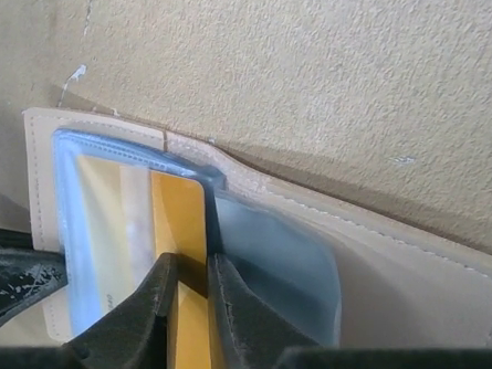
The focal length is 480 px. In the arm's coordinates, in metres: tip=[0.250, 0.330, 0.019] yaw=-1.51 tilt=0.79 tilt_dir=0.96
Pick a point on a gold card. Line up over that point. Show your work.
Gold card: at (178, 215)
Going straight down, the gripper lands at: (191, 261)
Offset right in the image ≈ -0.004 m
Offset up in the image ≈ 0.015 m
Image right, in the arm's axes = (cos(yaw), sin(yaw)) = (cos(-1.51), sin(-1.51)) = (0.061, -0.998)
Image up, in the arm's axes = (-sin(yaw), cos(yaw)) = (0.998, 0.061)
Move = offset right × image right + offset up × image up = -0.004 × (0.061, -0.998) + 0.015 × (0.998, 0.061) = (0.015, 0.005) m
New position = tip + move = (0.250, 0.330) + (0.015, 0.005) = (0.265, 0.335) m
Length of the move = √(0.015² + 0.005²) = 0.016 m
Lined up to begin with (within 0.02 m)? 0.016 < 0.02, so yes
